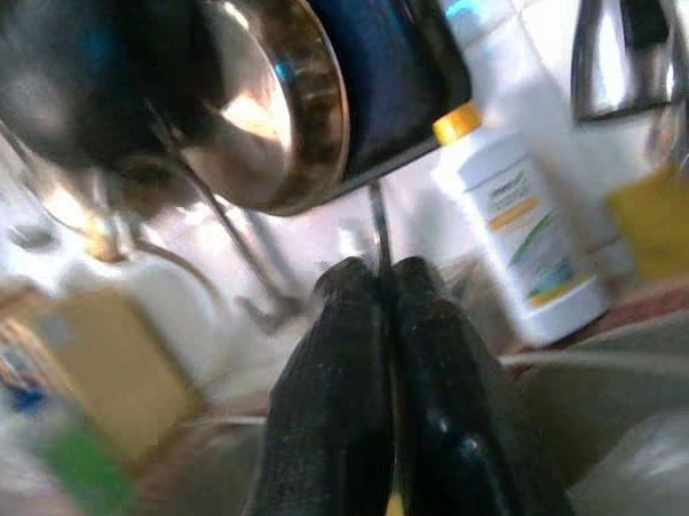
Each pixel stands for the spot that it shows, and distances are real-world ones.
point <291, 291> ↔ point <678, 298> distance:
43.2 cm
camera-to-point <559, 239> distance:
39.3 cm
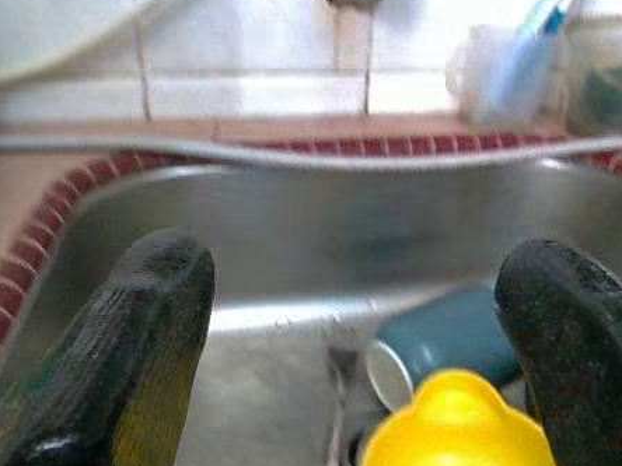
point <390, 431> ↔ point <369, 423> distance:
8.2 cm
camera-to-point <565, 382> distance:
8.0 cm
